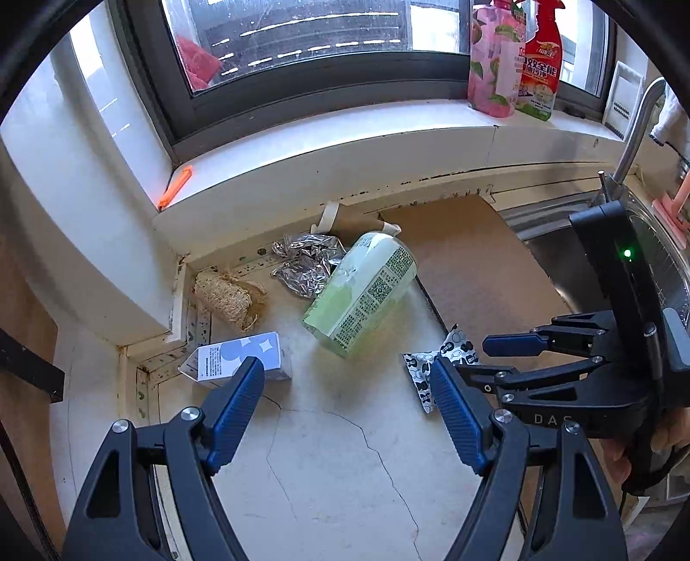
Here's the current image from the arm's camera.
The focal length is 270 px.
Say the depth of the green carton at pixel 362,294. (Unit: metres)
The range from the camera to the green carton at pixel 362,294 is 0.210 m.
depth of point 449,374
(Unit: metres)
The estimated depth of point 449,374 from the camera is 0.100 m.
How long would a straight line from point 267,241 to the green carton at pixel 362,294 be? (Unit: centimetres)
The Euclidean distance from point 267,241 to the green carton at pixel 362,294 measures 15.2 cm.
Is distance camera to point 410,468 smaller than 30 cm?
yes
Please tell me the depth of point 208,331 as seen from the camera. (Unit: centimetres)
The z-distance from the camera to point 208,331 is 27.3 cm.
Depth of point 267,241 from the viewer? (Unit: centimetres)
Seen from the camera, point 267,241 lies at a depth of 30.1 cm.
